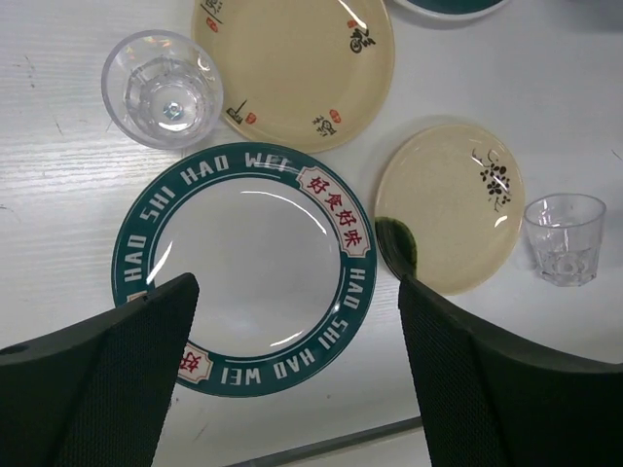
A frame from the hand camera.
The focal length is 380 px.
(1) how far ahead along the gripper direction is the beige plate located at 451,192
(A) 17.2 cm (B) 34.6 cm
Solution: A
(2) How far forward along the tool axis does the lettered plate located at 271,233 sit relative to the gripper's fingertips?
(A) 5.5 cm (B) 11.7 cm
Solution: B
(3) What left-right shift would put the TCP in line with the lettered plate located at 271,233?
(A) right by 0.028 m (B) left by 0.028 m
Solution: B
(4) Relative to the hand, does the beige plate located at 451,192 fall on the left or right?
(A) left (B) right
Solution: B
